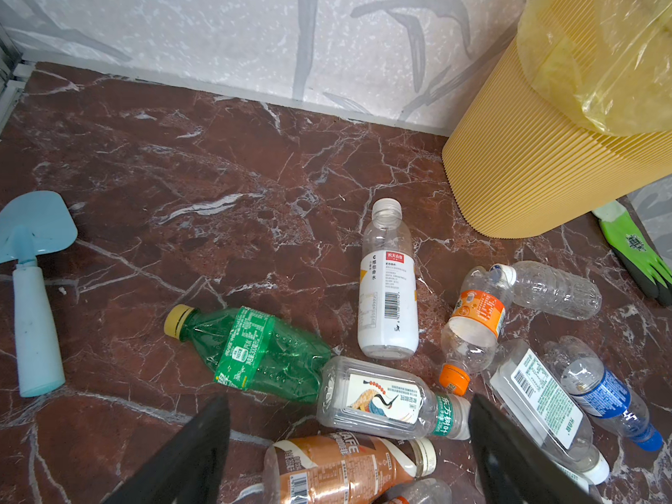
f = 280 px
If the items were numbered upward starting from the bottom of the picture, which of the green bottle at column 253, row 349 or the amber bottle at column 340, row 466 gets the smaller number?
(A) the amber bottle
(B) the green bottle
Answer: A
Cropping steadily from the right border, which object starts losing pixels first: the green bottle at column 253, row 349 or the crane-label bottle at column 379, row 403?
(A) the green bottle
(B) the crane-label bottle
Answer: B
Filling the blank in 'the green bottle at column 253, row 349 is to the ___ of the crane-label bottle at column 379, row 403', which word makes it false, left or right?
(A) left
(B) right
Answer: B
